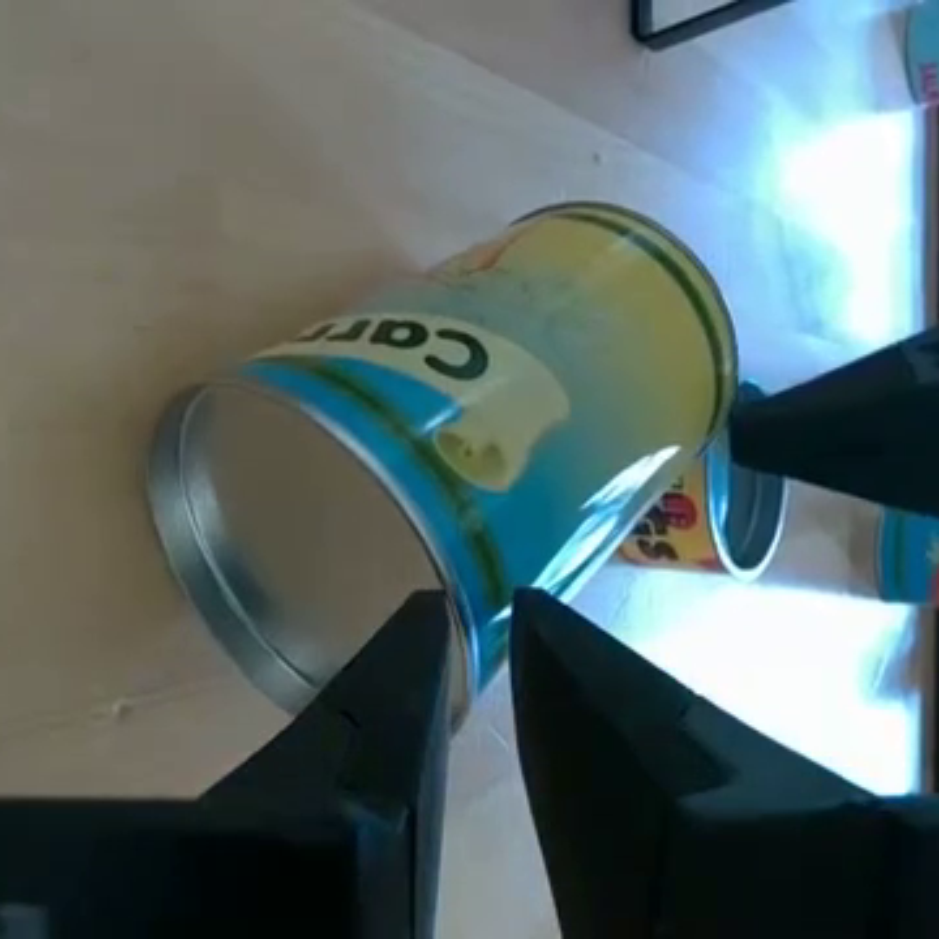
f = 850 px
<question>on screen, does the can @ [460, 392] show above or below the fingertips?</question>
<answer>above</answer>
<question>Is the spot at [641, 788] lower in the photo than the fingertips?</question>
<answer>yes</answer>
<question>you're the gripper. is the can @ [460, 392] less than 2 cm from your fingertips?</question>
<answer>no</answer>
